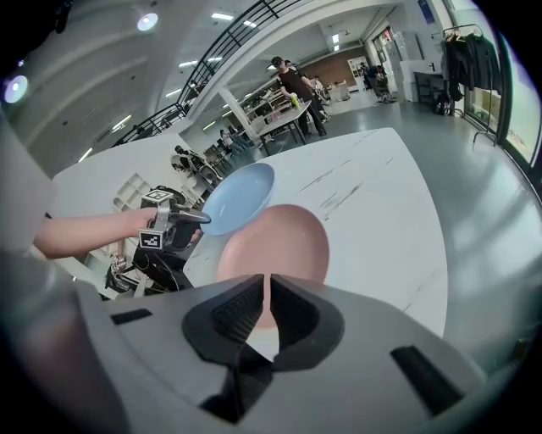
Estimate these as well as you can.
[request] Estimate depth: the point at [168, 237]. [centimeters] A rough figure will do. Number only.
[reply] 26
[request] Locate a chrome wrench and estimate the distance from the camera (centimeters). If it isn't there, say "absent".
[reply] absent
[request] distance from camera to the point at [233, 187], in centimeters? A rough figure will do. Number only.
[reply] 43
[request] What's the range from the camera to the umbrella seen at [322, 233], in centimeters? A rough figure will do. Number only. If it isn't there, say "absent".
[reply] absent
[request] What's the distance from my viewpoint to the table seen at [381, 195], in centimeters? A rough figure will do. Number only. If it isn't there, say "absent".
[reply] 22
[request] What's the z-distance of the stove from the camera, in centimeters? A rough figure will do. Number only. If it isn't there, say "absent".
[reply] absent
